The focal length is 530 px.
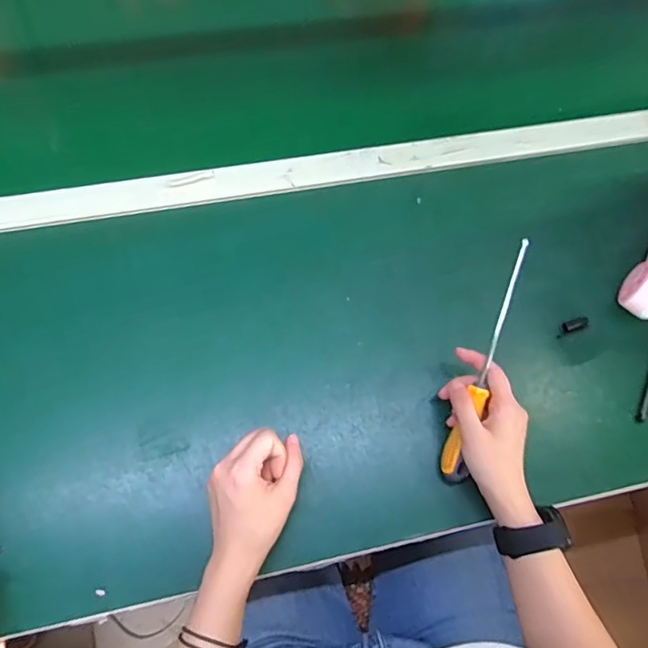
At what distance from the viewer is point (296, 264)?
1.889 feet

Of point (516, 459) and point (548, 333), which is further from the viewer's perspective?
point (548, 333)

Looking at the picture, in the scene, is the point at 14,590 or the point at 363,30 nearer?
the point at 14,590

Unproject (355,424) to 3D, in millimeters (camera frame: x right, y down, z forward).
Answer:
(32, 103, 535)

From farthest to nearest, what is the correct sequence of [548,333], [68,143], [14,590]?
[68,143] → [548,333] → [14,590]

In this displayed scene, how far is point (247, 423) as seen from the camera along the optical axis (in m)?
0.530

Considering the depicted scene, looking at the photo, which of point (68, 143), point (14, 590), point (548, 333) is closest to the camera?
point (14, 590)

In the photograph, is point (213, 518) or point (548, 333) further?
point (548, 333)

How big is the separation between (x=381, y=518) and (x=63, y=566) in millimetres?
293

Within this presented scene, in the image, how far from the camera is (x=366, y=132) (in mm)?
1186

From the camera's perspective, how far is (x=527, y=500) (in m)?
0.474

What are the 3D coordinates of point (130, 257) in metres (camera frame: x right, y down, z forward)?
(-0.204, -0.070, 0.561)

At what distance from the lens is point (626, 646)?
1.091 m

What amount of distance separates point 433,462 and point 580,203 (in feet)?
1.164

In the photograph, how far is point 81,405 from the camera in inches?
20.82

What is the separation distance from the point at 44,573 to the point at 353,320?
0.374 meters

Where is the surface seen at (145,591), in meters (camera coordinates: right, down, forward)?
(-0.158, 0.237, 0.471)

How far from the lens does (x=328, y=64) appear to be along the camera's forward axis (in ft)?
3.585

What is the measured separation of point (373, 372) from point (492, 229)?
0.224m

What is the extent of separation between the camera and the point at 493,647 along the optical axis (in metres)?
0.342

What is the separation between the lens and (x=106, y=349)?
544 mm

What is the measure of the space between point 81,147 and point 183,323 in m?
0.696

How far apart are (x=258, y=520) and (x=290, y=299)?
22.7cm
